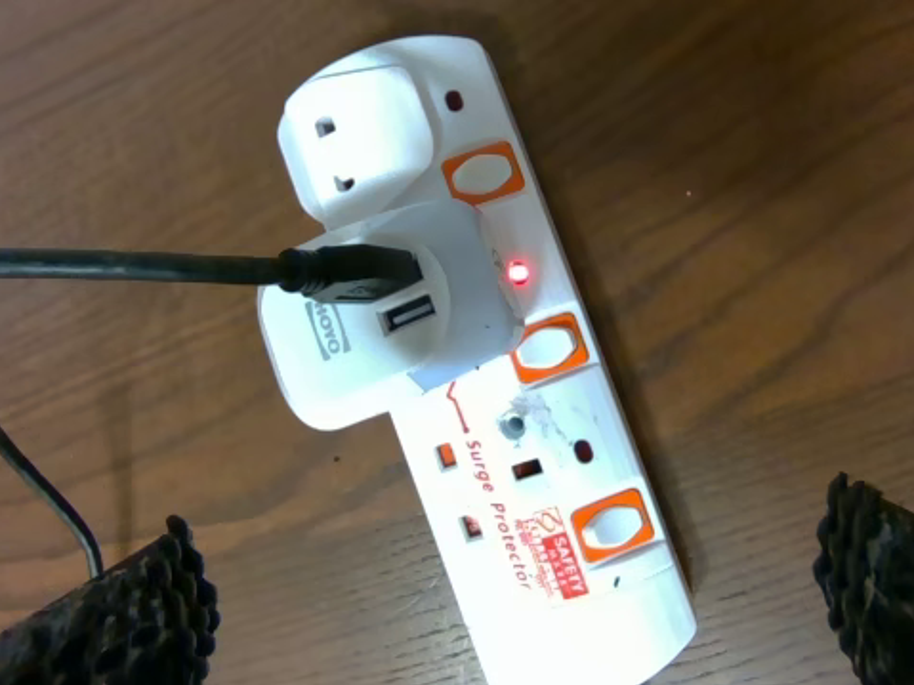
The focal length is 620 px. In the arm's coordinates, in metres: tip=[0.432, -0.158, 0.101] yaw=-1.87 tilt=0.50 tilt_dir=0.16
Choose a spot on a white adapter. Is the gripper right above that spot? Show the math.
White adapter: at (397, 136)
Spot straight below the gripper: (562, 465)
Error right in the image ≈ -0.047 m
Error up in the image ≈ 0.095 m
Image right, in the arm's axes = (cos(yaw), sin(yaw)) = (cos(-1.87), sin(-1.87)) = (-0.295, -0.956)
Image up, in the arm's axes = (-sin(yaw), cos(yaw)) = (0.956, -0.295)
Move = error right × image right + error up × image up = -0.047 × (-0.295, -0.956) + 0.095 × (0.956, -0.295) = (0.105, 0.017) m
New position = tip + move = (0.432, -0.158) + (0.105, 0.017) = (0.537, -0.141) m
Length of the move = √(0.105² + 0.017²) = 0.106 m
Lined up (within 0.02 m)? 0.106 ≥ 0.02, so no
